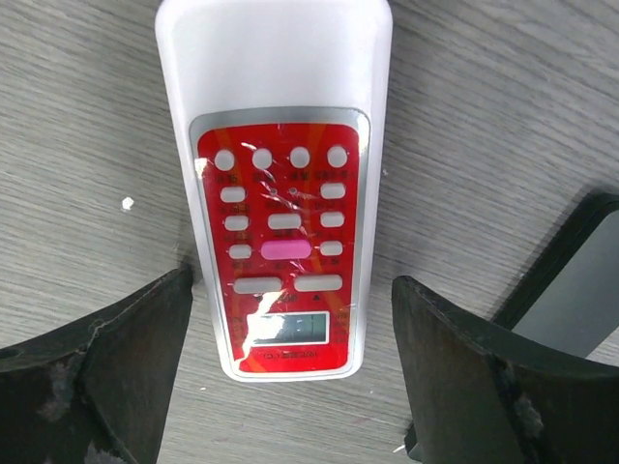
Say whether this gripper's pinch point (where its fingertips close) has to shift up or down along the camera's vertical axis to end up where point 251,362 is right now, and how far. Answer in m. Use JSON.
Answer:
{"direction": "down", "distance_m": 0.030}

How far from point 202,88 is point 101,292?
0.307 ft

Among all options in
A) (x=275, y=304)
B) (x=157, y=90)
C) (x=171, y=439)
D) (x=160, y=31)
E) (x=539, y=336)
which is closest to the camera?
(x=160, y=31)

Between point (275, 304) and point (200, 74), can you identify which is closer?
point (200, 74)

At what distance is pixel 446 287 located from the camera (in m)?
0.158

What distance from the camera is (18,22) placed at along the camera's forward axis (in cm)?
10.2

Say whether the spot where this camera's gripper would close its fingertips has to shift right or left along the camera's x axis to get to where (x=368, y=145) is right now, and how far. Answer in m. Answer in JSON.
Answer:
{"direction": "right", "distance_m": 0.022}

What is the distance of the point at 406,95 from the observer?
11.7 centimetres

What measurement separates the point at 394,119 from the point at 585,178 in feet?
0.220

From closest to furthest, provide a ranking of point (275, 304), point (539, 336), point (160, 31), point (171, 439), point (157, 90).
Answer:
point (160, 31) < point (157, 90) < point (275, 304) < point (539, 336) < point (171, 439)

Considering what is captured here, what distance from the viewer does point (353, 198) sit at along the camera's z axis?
115 millimetres

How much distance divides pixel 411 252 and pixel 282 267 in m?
0.049

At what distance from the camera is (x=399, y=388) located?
192mm

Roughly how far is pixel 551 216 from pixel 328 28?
0.100m

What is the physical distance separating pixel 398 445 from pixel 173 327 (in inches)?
6.03

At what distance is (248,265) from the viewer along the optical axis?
0.126 meters

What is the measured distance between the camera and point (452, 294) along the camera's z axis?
0.161 meters

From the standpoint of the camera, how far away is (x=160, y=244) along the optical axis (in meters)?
0.142

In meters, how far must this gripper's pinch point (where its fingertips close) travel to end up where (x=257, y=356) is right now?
0.030

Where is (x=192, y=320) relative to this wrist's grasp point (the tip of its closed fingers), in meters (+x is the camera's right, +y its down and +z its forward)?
(-0.039, 0.017, 0.013)

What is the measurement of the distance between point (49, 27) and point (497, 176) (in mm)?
133

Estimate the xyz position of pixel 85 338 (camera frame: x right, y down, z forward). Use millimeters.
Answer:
(-45, 21, 82)

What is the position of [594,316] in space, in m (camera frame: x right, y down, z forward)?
(0.104, 0.031, 0.154)

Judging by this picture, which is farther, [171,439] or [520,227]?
[171,439]

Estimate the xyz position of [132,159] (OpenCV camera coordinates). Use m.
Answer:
(-0.053, -0.022, 0.124)

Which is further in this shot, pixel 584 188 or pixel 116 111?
pixel 584 188

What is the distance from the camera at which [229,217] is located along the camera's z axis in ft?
0.381
